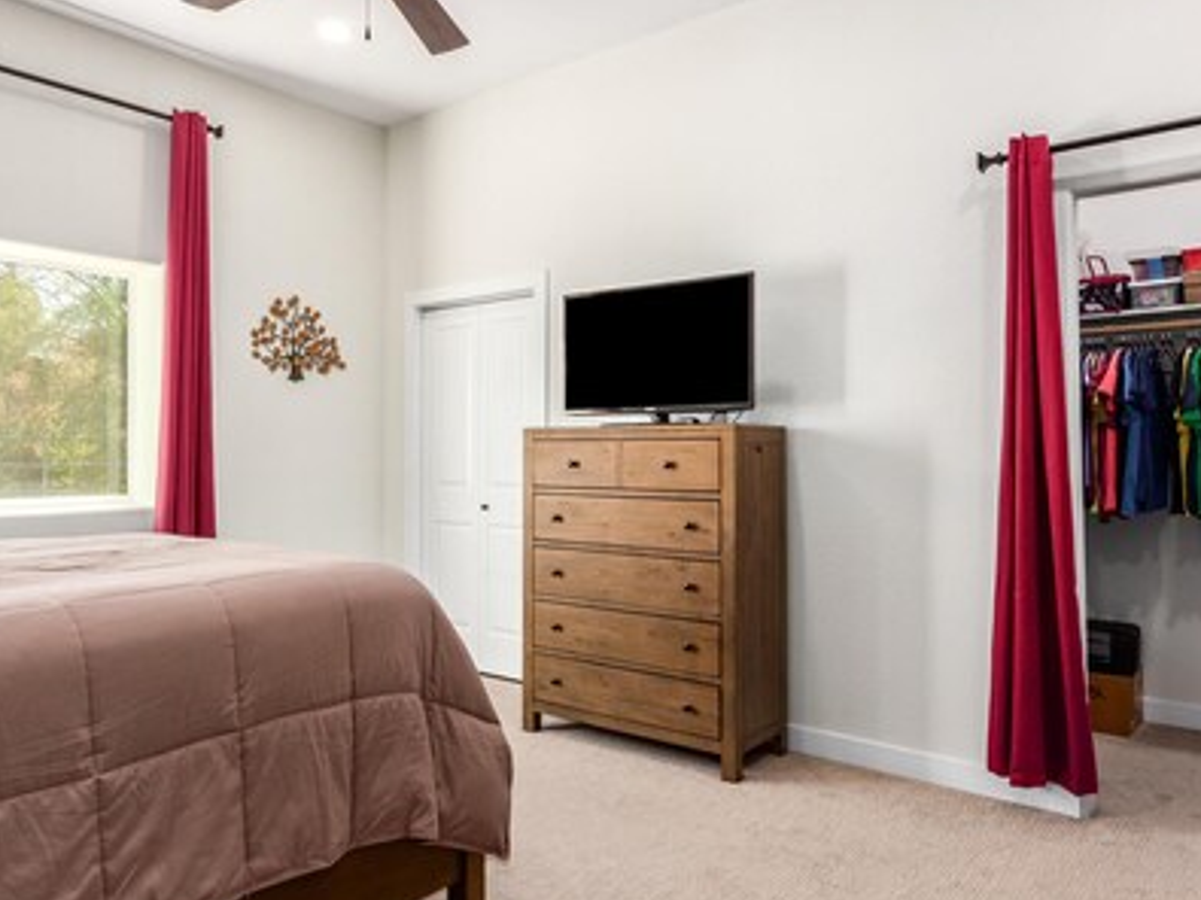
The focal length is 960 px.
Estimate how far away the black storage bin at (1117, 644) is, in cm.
399.6
